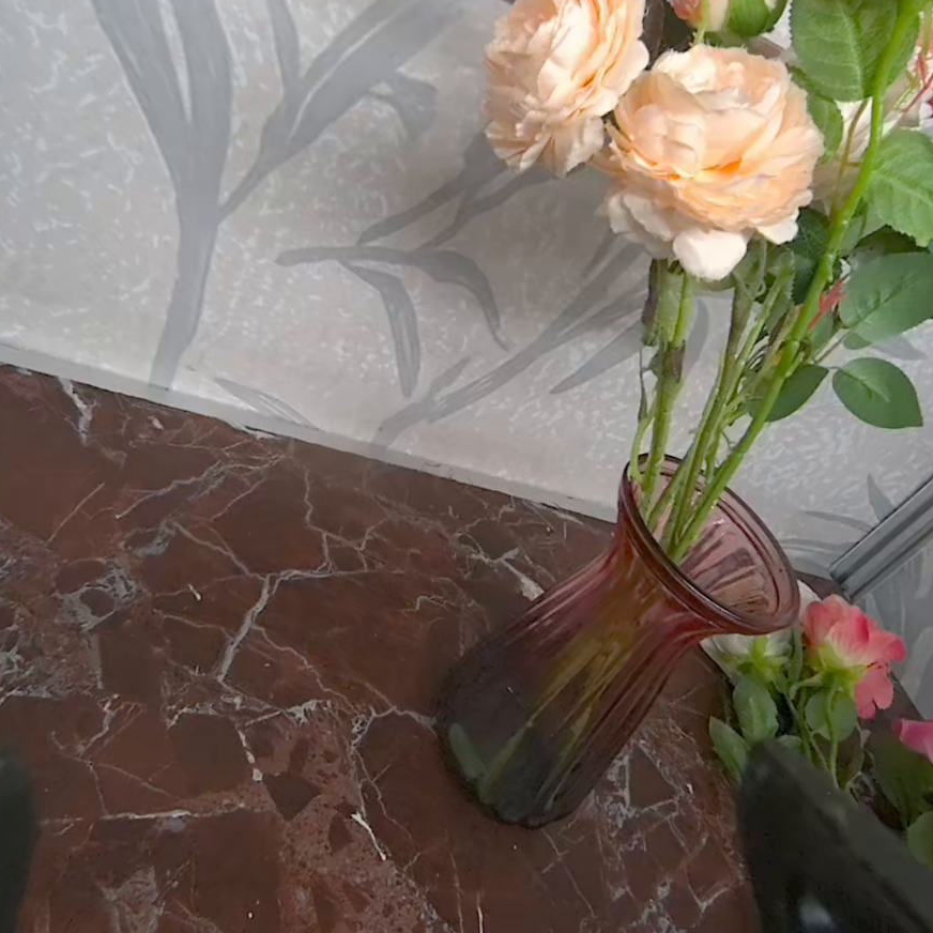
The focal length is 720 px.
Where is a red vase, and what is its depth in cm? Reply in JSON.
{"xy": [554, 686], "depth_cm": 40.1}
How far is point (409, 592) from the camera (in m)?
0.541
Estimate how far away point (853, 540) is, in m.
0.852
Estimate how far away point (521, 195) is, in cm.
55.2
